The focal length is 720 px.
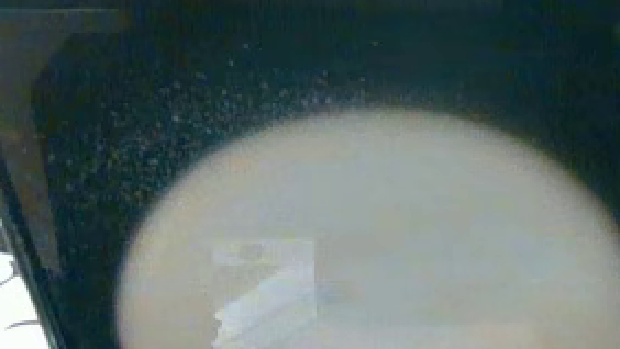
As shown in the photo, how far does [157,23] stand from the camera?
6.5cm

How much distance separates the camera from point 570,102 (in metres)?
0.062

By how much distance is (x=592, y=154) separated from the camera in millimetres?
64

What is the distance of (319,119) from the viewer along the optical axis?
0.216 ft

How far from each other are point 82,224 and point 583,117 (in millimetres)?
49

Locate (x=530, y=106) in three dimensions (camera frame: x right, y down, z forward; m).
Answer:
(0.020, -0.006, 0.063)

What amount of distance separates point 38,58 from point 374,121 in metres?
0.030

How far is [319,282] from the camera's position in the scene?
72 millimetres

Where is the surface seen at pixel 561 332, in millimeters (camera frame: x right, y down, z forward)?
(26, 16, 71)

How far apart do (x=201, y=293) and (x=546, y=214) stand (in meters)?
0.036

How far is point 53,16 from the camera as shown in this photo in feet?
0.218

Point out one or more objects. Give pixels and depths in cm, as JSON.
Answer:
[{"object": "phone", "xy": [355, 297], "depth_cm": 7.2}]

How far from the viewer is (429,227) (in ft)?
0.224

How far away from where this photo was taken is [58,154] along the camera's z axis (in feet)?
0.234

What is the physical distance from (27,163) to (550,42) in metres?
0.050
